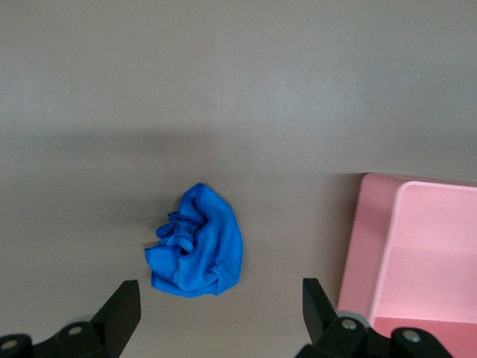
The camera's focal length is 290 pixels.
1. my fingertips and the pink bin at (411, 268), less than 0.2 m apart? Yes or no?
no
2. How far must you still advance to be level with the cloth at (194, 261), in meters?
Approx. 0.193 m.
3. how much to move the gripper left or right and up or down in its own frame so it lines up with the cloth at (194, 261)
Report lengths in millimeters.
To line the gripper up with the cloth at (194, 261) in its own frame, it should move 44 mm left and 65 mm down.
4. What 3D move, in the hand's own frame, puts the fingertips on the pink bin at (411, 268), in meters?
Shift 0.270 m right, 0.103 m down and 0.252 m forward.
